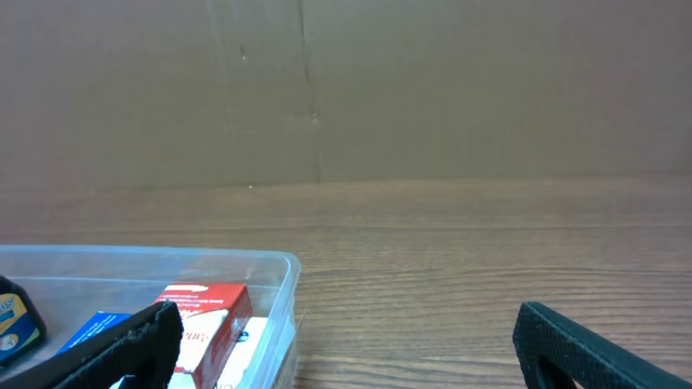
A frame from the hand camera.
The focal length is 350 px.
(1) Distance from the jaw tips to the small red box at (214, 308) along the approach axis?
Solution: roughly 130 mm
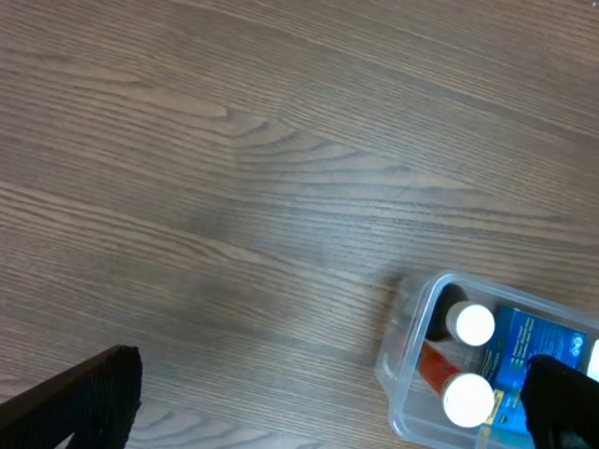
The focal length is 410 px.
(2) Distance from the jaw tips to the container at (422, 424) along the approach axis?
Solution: roughly 164 mm
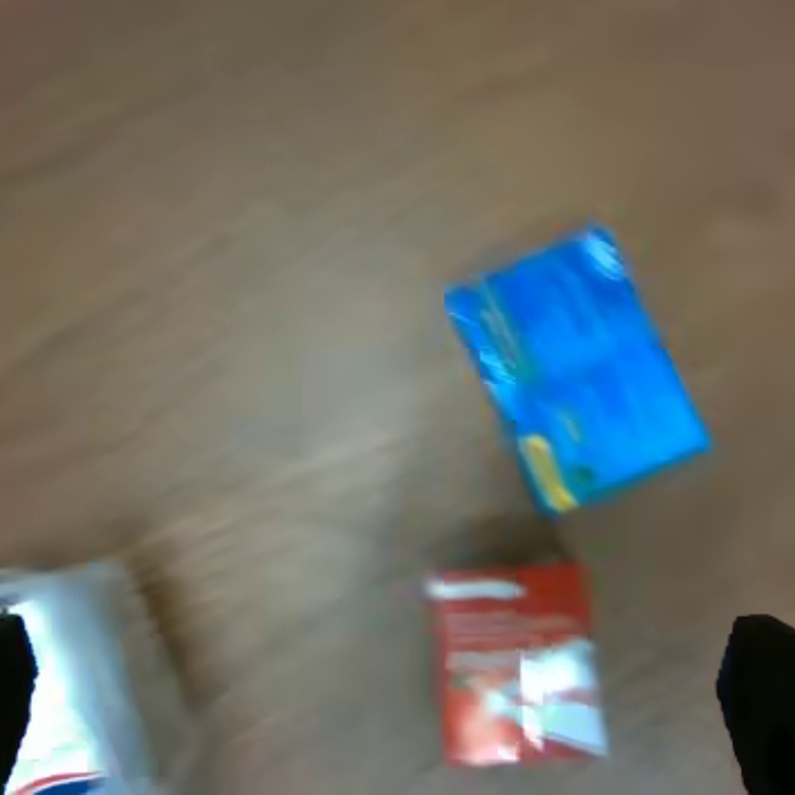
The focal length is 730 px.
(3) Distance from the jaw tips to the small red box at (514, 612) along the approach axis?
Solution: roughly 184 mm
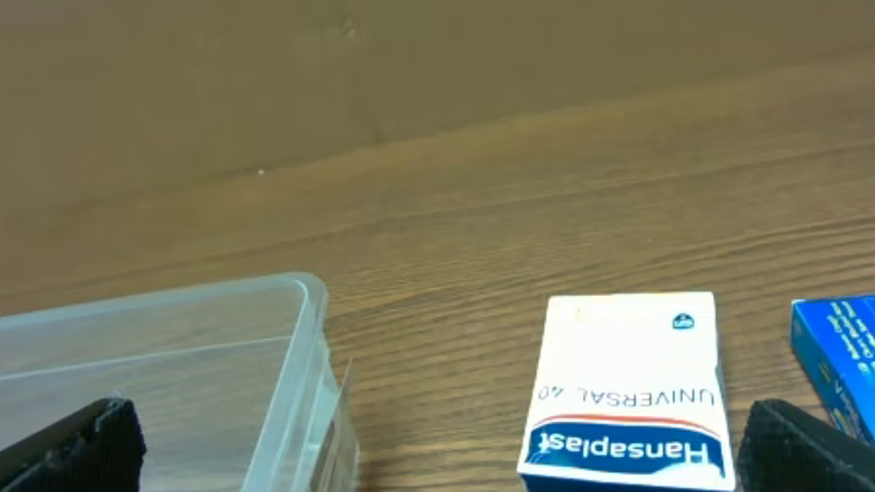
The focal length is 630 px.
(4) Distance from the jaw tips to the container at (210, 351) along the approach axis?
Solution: roughly 175 mm
